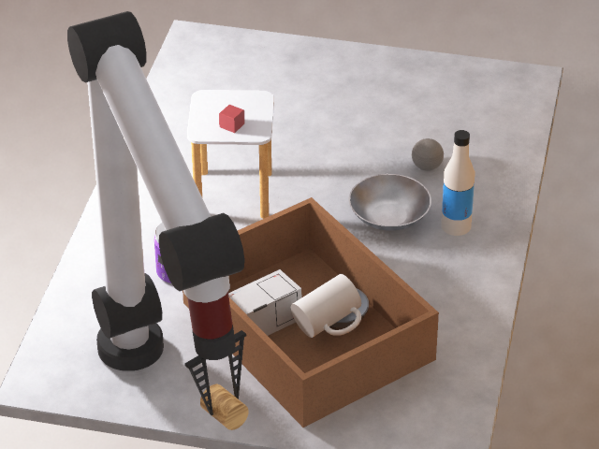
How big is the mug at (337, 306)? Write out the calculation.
True span ≈ 12.5 cm
Edges: (302, 329), (359, 293)
Span in the image = √((359 − 302)² + (329 − 293)²) = 67 px
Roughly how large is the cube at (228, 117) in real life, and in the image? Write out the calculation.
True span ≈ 5.2 cm
Edges: (219, 113), (243, 123)
Span in the image = √((243 − 219)² + (123 − 113)²) = 26 px
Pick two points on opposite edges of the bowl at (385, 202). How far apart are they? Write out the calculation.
True span ≈ 16.3 cm
Edges: (349, 202), (430, 202)
Span in the image = 430 − 349 = 81 px
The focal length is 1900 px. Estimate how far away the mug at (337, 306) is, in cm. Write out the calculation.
Depth = focal length × true span ÷ span in the image = 1900 × 12.5 ÷ 67 = 354.5 cm
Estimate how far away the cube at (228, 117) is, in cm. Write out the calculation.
Depth = focal length × true span ÷ span in the image = 1900 × 5.2 ÷ 26 = 380.0 cm
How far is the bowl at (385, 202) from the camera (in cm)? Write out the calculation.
Depth = focal length × true span ÷ span in the image = 1900 × 16.3 ÷ 81 = 382.3 cm
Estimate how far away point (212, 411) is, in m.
3.05
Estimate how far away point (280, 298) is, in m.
3.53
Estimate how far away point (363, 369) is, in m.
3.40
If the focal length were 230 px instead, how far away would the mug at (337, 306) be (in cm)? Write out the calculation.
Depth = focal length × true span ÷ span in the image = 230 × 12.5 ÷ 67 = 42.9 cm
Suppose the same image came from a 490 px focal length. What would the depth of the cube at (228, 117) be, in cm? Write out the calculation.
Depth = focal length × true span ÷ span in the image = 490 × 5.2 ÷ 26 = 98.0 cm
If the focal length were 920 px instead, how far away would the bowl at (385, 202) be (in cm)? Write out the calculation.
Depth = focal length × true span ÷ span in the image = 920 × 16.3 ÷ 81 = 185.1 cm
